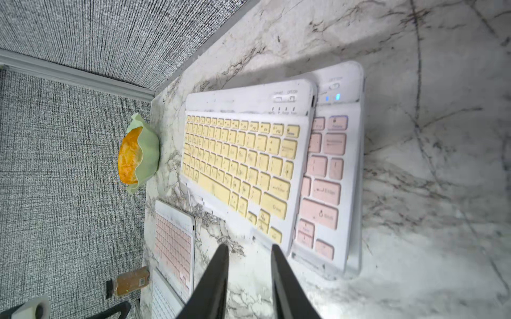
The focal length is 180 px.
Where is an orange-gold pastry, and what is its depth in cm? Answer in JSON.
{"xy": [130, 152], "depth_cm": 48.1}
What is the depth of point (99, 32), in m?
0.413
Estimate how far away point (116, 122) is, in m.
0.668
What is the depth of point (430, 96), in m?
0.114
